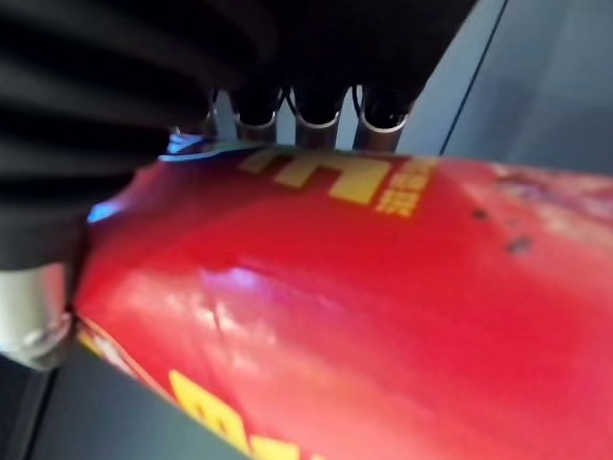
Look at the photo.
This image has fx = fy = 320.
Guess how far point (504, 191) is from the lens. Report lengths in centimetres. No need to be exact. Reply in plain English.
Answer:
The distance between the lens and point (504, 191) is 7 cm.
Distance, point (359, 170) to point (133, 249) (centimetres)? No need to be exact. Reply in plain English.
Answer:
Taking depth into account, point (359, 170) and point (133, 249) are 5 cm apart.
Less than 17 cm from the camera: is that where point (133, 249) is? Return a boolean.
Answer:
true
